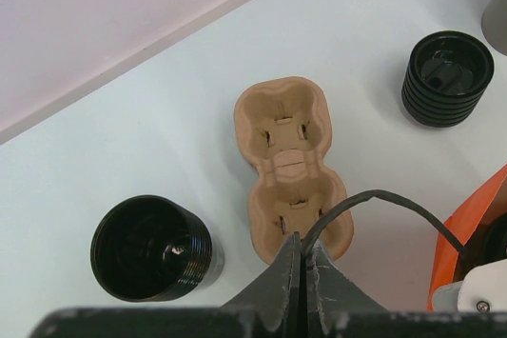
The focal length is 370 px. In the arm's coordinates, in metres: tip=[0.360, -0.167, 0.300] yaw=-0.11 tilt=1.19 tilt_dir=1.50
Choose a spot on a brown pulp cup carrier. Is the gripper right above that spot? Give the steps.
Brown pulp cup carrier: pixel (282, 115)
Where the gripper would land: (326, 287)
Gap right in the picture ≈ -0.049 m
Gap up in the picture ≈ 0.202 m
Picture right, in the arm's axes = (cos(yaw), sin(yaw)) = (cos(-0.11), sin(-0.11)) = (0.994, -0.110)
Picture up, in the arm's axes = (-sin(yaw), cos(yaw)) = (0.110, 0.994)
Move = gap right × picture right + gap up × picture up = -0.049 × (0.994, -0.110) + 0.202 × (0.110, 0.994) = (-0.026, 0.206) m
New position = tip + move = (0.360, -0.167) + (-0.026, 0.206) = (0.334, 0.039) m
Length of the move = √((-0.026)² + 0.206²) = 0.208 m
Lined up (within 0.02 m)? 0.208 ≥ 0.02, so no
